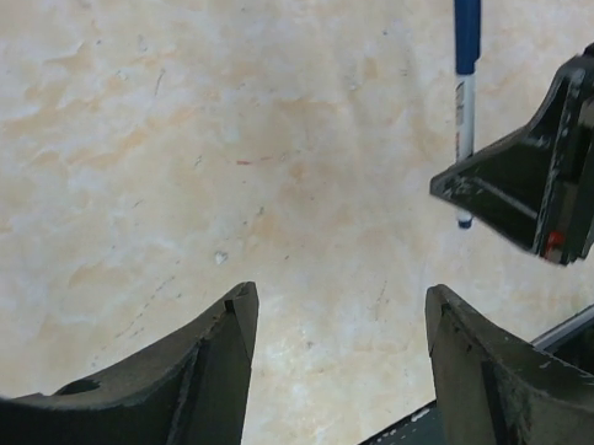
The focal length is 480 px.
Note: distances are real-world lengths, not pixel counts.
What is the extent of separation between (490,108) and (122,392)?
448 mm

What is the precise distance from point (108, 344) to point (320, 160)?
0.189 m

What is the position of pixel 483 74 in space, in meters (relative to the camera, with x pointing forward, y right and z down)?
(0.447, 0.179, -0.142)

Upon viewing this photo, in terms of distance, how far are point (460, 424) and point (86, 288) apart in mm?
246

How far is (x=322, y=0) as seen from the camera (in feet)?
1.244

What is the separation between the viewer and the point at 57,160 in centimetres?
29.1

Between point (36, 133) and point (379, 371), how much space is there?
28.0 centimetres

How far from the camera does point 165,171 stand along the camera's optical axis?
316 millimetres

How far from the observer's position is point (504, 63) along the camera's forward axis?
18.15 inches

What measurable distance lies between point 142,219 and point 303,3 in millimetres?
205

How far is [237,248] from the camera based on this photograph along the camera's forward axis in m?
0.330

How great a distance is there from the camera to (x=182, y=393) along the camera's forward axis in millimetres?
82

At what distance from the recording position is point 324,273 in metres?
0.355

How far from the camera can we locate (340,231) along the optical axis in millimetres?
364

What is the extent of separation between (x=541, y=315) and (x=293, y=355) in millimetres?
265

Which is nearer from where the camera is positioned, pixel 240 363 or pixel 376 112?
pixel 240 363

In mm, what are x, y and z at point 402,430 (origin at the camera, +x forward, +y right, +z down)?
(366, 83, 164)

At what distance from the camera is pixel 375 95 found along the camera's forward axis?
39.1 centimetres

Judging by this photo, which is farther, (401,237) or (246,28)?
(401,237)

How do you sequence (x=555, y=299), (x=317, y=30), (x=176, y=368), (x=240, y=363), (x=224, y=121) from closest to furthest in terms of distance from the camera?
(x=176, y=368), (x=240, y=363), (x=224, y=121), (x=317, y=30), (x=555, y=299)

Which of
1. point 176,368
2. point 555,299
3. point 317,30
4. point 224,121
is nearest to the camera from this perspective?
point 176,368

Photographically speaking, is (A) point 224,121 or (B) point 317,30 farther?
(B) point 317,30

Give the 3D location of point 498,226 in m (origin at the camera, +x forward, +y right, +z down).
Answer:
(0.263, 0.114, 0.002)
